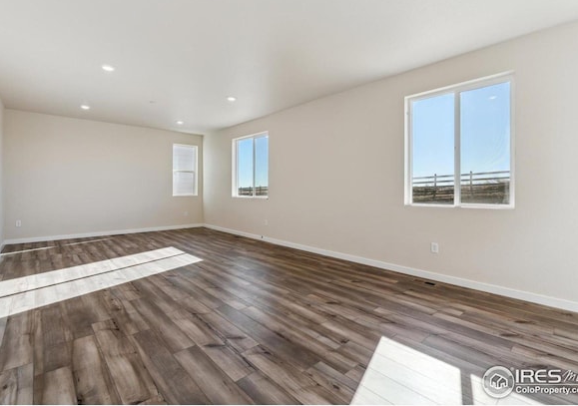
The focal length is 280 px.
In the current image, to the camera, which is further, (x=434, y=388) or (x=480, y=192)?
(x=480, y=192)

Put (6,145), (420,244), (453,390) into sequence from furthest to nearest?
(6,145)
(420,244)
(453,390)

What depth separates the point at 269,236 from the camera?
5.85 metres

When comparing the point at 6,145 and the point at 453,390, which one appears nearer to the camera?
the point at 453,390

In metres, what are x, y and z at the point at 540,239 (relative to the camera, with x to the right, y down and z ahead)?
(2.44, 0.36, 2.74)

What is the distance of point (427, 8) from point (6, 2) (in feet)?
11.5

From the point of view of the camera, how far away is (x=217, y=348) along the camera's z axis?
75.9 inches

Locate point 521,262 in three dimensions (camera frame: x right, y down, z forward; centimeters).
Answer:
(234, 60, 284)

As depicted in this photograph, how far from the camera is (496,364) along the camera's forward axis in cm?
179

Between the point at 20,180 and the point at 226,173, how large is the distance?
4098 mm

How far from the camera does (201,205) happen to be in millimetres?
8170

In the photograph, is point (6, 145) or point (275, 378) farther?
point (6, 145)

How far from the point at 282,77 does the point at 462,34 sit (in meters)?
2.10

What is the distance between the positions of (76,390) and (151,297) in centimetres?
138

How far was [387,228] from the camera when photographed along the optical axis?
3879 millimetres

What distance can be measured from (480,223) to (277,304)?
237cm

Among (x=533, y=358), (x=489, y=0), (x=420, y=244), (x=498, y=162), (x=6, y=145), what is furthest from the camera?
(x=6, y=145)

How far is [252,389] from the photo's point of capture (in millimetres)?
1522

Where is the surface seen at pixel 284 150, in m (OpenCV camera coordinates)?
(-0.10, -1.04, 5.47)

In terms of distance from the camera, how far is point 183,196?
25.6 ft

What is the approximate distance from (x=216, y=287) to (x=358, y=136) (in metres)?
2.90

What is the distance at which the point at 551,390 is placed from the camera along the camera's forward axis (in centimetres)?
156

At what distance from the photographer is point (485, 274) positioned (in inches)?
121
